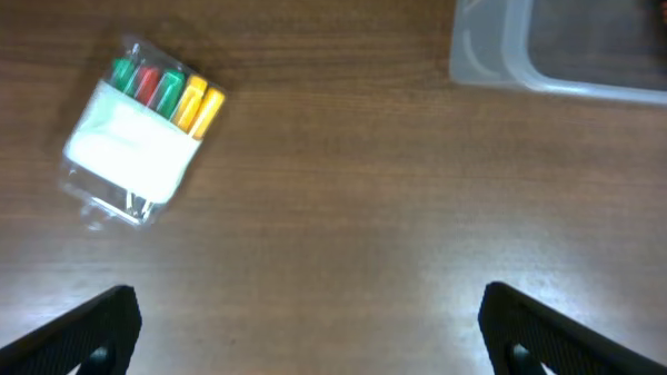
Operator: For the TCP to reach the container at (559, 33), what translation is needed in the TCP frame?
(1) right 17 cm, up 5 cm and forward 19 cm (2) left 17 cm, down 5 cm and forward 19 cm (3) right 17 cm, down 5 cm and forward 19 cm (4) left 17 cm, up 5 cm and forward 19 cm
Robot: 1
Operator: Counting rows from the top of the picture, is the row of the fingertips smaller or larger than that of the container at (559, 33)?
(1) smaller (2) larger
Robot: 2
